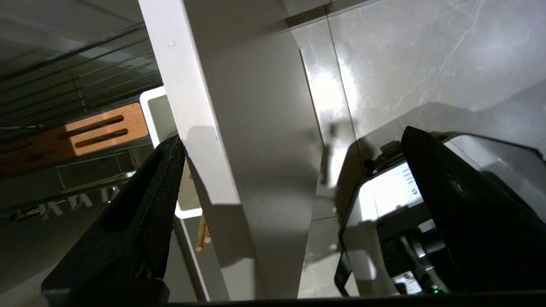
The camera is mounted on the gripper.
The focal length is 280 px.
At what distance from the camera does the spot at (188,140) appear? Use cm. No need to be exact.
14 centimeters

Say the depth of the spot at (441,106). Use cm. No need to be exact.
79 centimeters

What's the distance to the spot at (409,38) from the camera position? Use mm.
779 millimeters

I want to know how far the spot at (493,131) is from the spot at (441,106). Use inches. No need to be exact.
6 inches

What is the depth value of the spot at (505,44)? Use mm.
732 millimeters

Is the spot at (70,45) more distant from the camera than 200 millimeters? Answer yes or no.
yes

